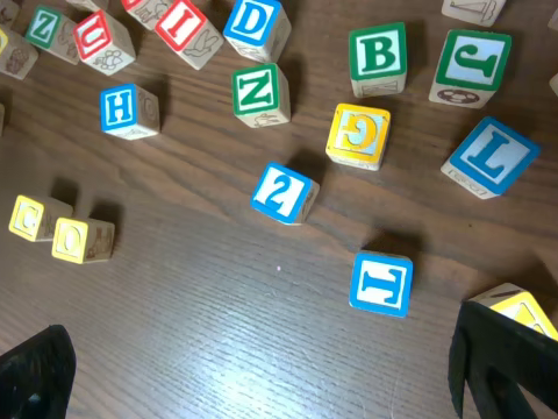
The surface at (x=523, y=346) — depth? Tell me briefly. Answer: Its depth is about 0.072 meters.
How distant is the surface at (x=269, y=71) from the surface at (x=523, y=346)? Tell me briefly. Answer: 0.197 meters
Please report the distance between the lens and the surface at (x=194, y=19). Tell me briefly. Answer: Maybe 0.243 meters.
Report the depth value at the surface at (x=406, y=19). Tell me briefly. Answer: It's roughly 0.239 meters from the lens.
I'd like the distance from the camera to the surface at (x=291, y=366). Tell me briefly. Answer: Looks like 0.247 meters.
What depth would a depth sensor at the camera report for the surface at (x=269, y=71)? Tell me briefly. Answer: That's 0.228 meters.
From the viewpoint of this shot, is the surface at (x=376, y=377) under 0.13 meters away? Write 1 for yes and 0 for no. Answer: 0
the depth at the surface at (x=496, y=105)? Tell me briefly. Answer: The surface at (x=496, y=105) sits about 0.224 meters away.
